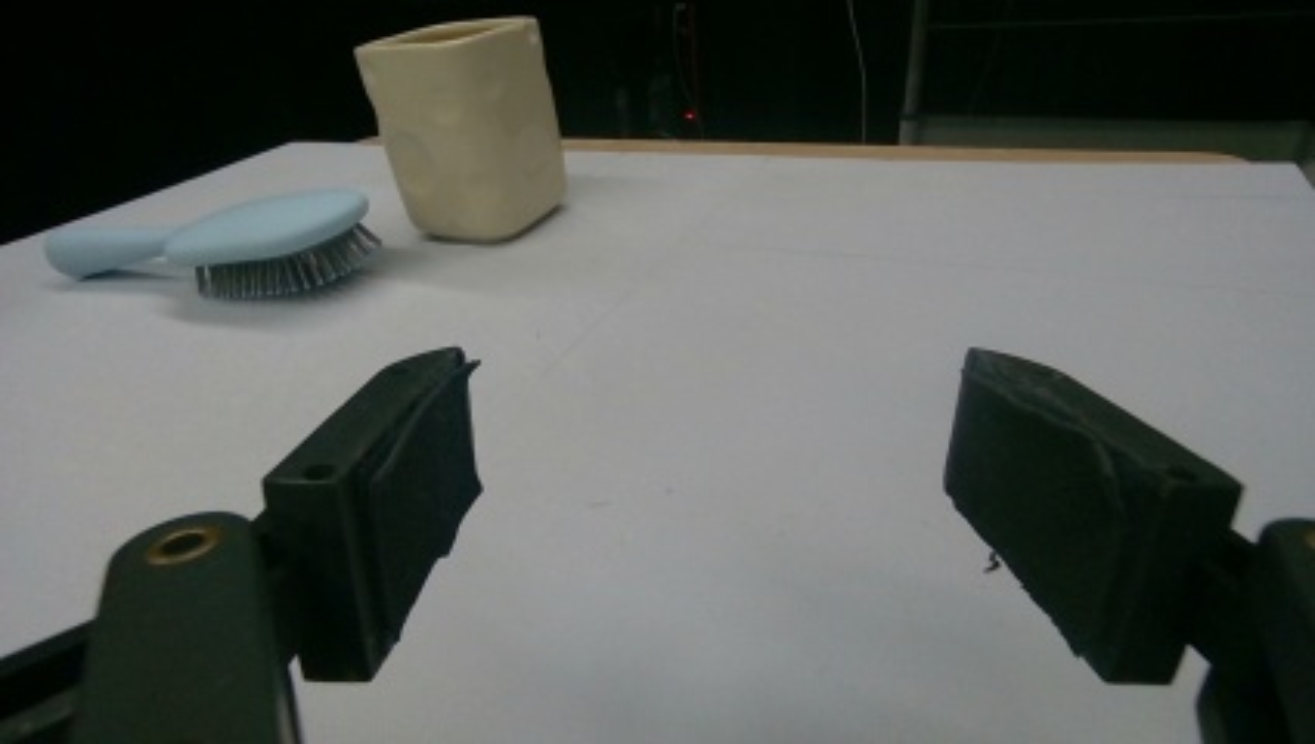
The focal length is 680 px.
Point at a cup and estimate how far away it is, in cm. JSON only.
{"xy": [454, 75], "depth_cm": 33.2}
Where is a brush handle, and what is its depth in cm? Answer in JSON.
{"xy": [88, 252], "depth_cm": 39.5}
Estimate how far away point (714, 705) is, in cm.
14.7
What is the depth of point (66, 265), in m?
0.40
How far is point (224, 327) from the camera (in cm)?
33.8
